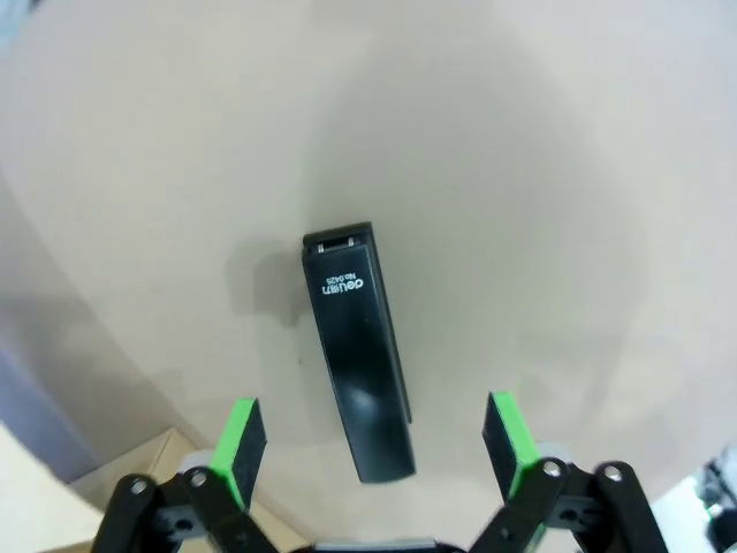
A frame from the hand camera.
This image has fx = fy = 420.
estimated 3D distance, the spot at column 202, row 225 to the spot at column 624, row 118: 8.6 inches.
the spot at column 264, row 500 distance from viewpoint: 10.2 inches.
the spot at column 297, row 42 depth value: 6.3 inches.
more distant of the spot at column 529, row 264 / the spot at column 326, row 245: The spot at column 529, row 264.
closer to camera (the spot at column 202, row 225 vs the spot at column 415, row 524): The spot at column 202, row 225.
the spot at column 624, row 118 range from camera: 6.9 inches.
